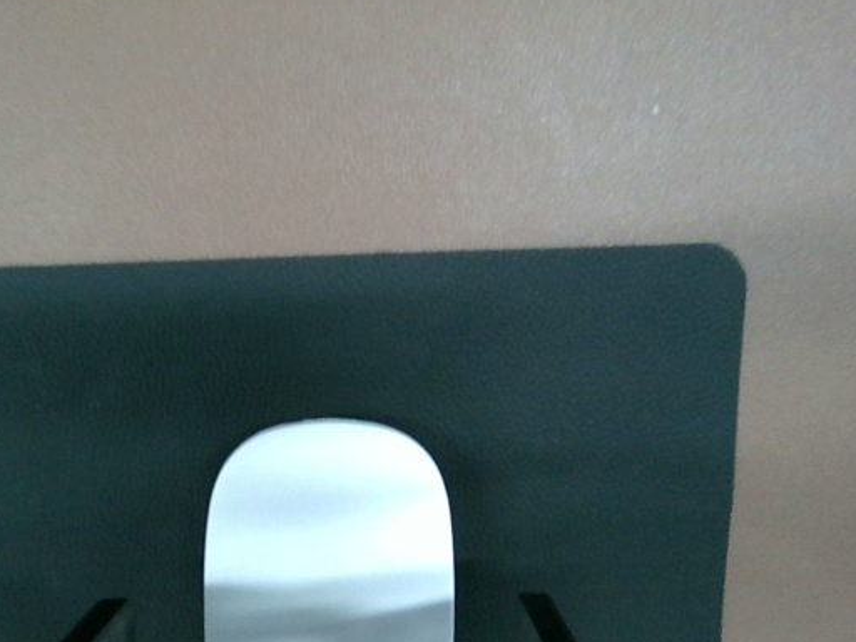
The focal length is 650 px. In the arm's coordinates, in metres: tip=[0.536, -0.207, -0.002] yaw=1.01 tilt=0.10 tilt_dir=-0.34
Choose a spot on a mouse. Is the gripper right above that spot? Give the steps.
Mouse: at (328, 572)
Going straight down, the gripper lands at: (329, 608)
Offset right in the picture ≈ 0.001 m
Offset up in the picture ≈ 0.014 m
Picture right, in the arm's axes = (cos(yaw), sin(yaw)) = (cos(1.01), sin(1.01)) = (0.532, 0.847)
Picture up, in the arm's axes = (-sin(yaw), cos(yaw)) = (-0.847, 0.532)
Move = offset right × picture right + offset up × picture up = 0.001 × (0.532, 0.847) + 0.014 × (-0.847, 0.532) = (-0.011, 0.008) m
Target = tip + move = (0.536, -0.207) + (-0.011, 0.008) = (0.525, -0.199) m
Length of the move = √((-0.011)² + 0.008²) = 0.014 m
Lined up (within 0.02 m)? 0.014 < 0.02, so yes
